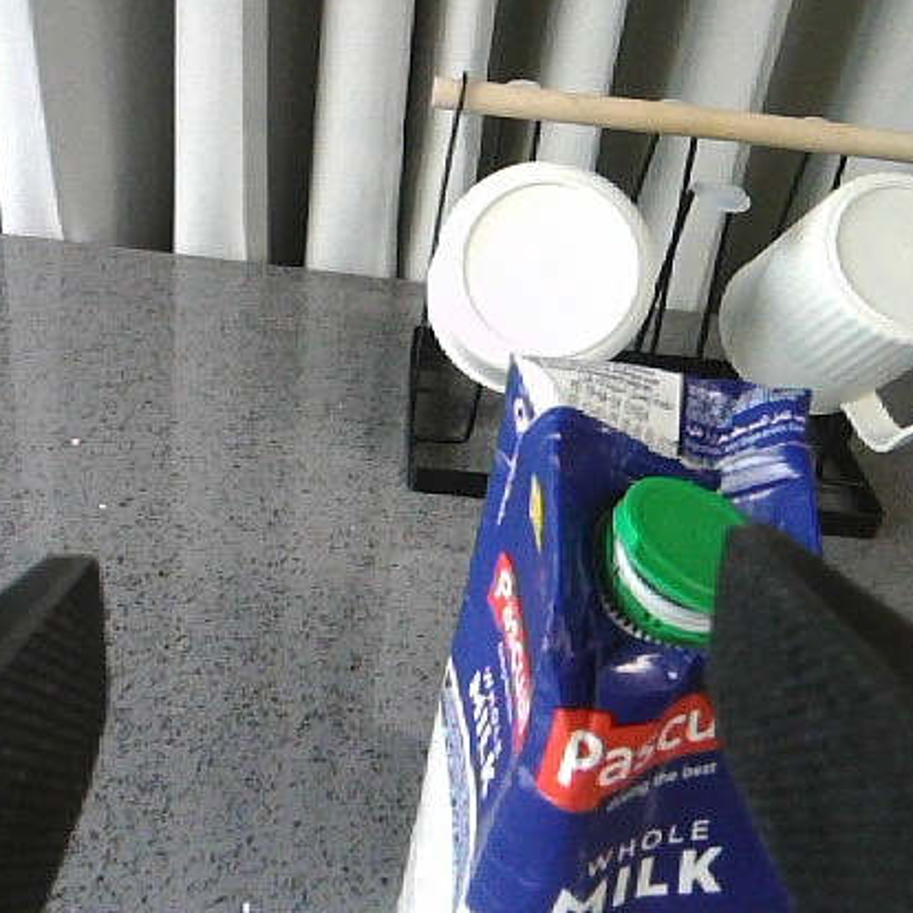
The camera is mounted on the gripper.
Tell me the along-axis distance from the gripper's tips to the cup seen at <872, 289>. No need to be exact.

30 cm

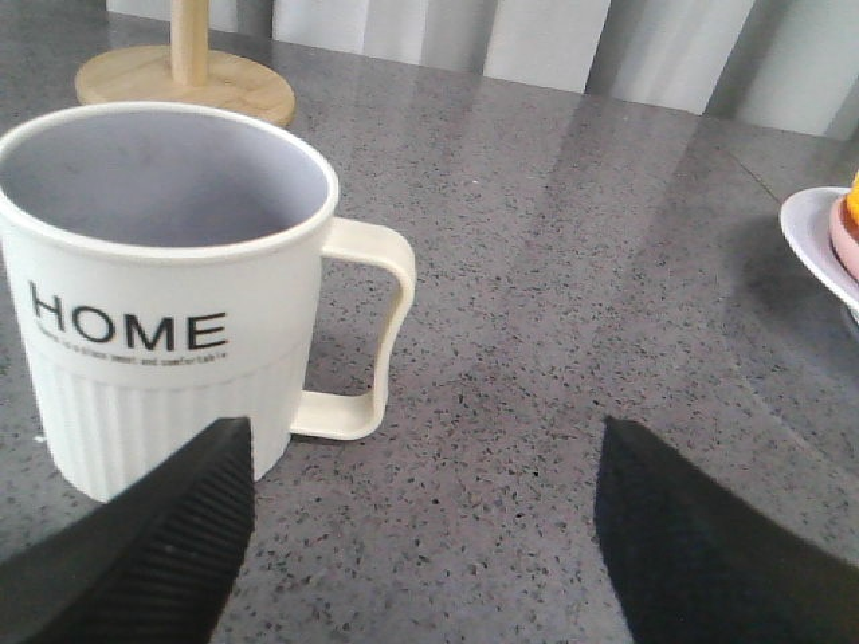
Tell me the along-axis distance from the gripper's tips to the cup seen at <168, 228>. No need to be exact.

12 cm

